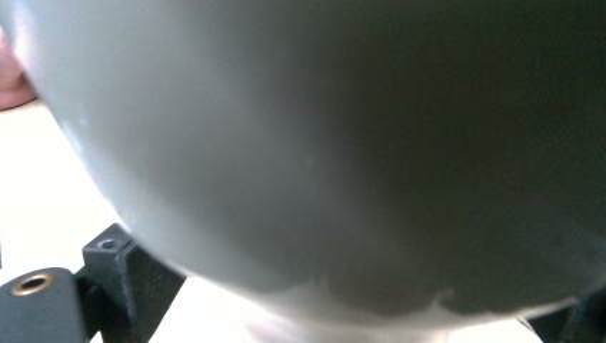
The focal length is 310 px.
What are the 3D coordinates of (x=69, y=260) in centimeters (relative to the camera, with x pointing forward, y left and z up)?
(19.9, 15.0, -5.8)

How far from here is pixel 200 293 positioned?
18.3 centimetres

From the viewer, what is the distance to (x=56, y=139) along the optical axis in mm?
304

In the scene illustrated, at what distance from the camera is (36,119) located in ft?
1.09

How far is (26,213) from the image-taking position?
0.23 meters

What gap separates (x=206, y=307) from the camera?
0.18 m

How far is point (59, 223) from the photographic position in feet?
0.73

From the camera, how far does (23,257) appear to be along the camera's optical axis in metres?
0.20

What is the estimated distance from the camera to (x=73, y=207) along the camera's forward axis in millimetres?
234

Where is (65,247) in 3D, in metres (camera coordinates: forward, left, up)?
(0.206, 0.159, -0.051)

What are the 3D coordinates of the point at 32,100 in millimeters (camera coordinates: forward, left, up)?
(358, 314, 82)

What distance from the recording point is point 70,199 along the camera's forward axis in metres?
0.24

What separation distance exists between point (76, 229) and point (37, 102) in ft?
0.78
